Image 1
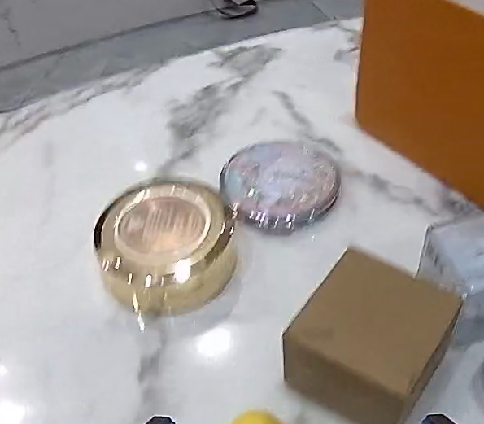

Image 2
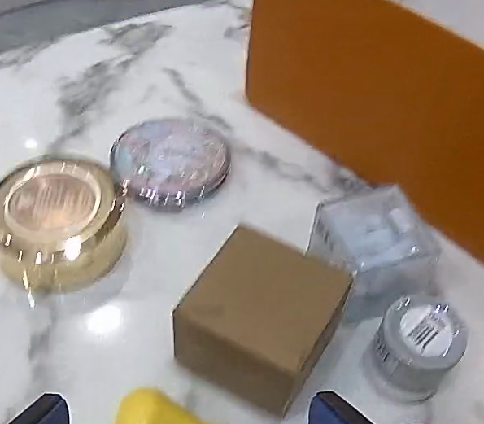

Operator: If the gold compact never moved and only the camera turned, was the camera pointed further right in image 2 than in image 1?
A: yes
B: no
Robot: A
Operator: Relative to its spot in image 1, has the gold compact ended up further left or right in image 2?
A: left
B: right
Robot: A
